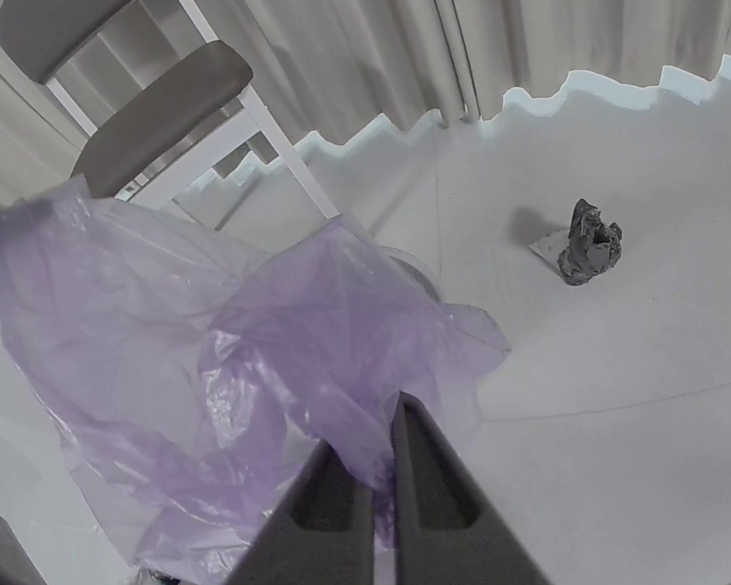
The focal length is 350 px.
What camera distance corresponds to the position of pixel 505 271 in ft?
1.96

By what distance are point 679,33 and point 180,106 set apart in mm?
1018

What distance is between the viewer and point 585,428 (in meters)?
0.45

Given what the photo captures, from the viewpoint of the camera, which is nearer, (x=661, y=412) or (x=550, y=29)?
(x=661, y=412)

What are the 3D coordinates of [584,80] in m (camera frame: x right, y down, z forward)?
(0.578, -0.529, 0.696)

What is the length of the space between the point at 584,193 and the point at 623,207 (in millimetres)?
82

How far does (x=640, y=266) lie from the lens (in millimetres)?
492

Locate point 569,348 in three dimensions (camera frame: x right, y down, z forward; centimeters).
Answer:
(31.4, 9.7, 50.0)

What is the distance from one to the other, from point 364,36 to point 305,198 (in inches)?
17.16

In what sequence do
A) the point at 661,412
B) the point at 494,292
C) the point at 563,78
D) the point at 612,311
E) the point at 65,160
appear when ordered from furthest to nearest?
the point at 65,160 → the point at 563,78 → the point at 494,292 → the point at 612,311 → the point at 661,412

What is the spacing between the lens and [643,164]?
55.3 centimetres

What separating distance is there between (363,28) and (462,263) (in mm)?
524

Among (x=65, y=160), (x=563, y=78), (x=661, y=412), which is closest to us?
(x=661, y=412)

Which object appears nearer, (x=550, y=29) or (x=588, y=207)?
(x=588, y=207)

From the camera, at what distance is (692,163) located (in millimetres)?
502

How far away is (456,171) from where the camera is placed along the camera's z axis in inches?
29.10

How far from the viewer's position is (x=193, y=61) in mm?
505

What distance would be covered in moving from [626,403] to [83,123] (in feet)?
3.76

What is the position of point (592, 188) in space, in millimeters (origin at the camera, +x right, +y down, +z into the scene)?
(449, -188, 585)

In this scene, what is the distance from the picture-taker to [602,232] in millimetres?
388

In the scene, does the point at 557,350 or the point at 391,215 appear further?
the point at 391,215

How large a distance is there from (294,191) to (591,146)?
29.68 inches

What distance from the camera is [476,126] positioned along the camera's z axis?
77.4cm
